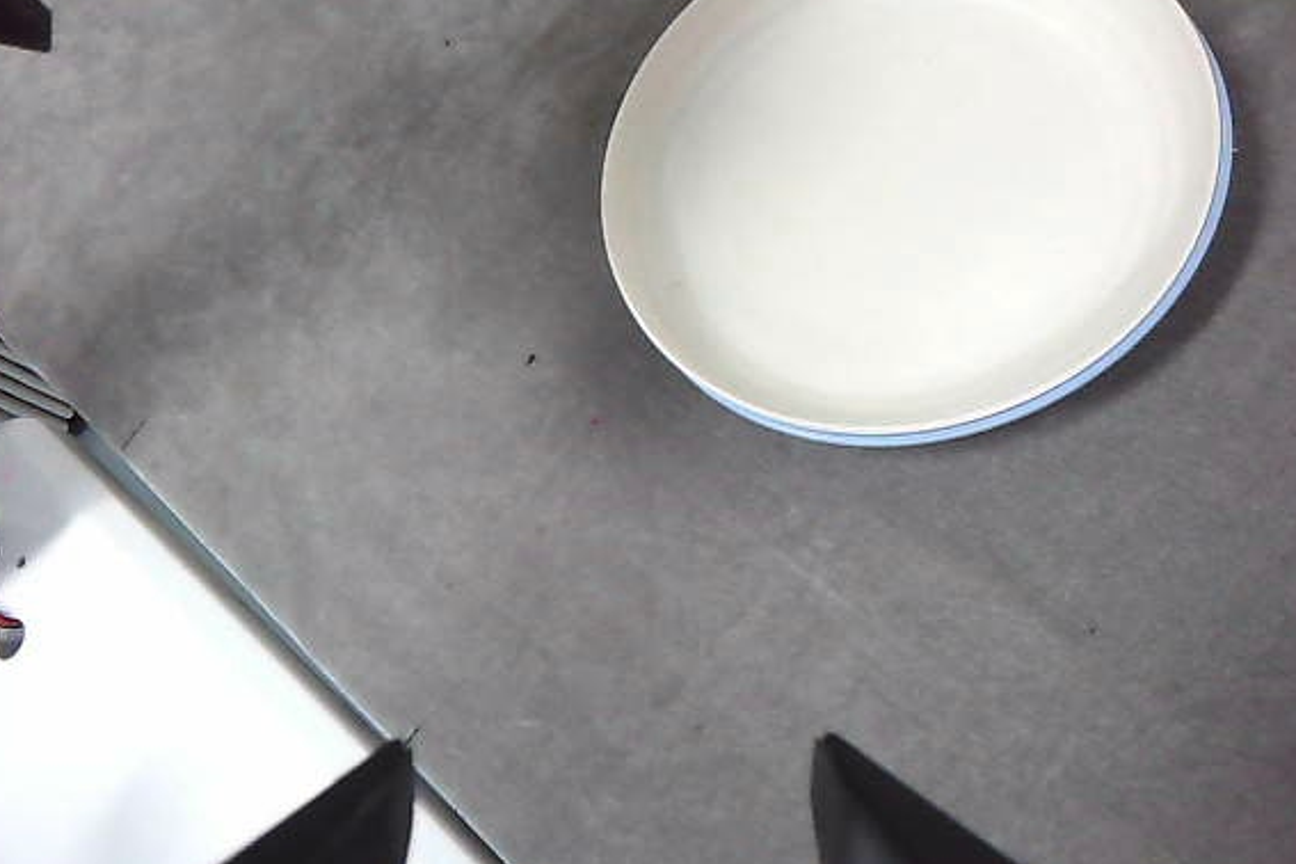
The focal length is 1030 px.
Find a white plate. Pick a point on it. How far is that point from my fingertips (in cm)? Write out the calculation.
Where the fingertips would meet: pixel (616, 772), depth ≈ 12.3 cm
White plate: pixel (922, 197), depth ≈ 36.9 cm
Forward = object depth − fingertip depth = 36.9 − 12.3 = 24.6 cm
Right of the fingertips ≈ 11.1 cm
Down from the fingertips ≈ -14.7 cm
Distance = √(forward² + right² + down²) = √(24.6² + 11.1² + (-14.7)²) = 30.7 cm
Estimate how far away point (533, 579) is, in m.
0.39
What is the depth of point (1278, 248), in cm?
32.6
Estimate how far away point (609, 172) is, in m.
0.39
